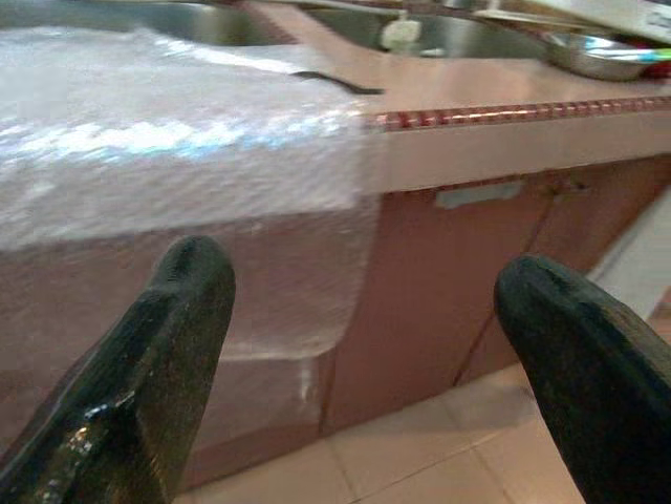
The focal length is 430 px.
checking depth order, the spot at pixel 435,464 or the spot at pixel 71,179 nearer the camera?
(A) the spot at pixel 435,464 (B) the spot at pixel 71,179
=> B
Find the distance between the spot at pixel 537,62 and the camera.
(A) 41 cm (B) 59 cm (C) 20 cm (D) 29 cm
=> B
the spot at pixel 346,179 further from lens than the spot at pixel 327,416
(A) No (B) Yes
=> A
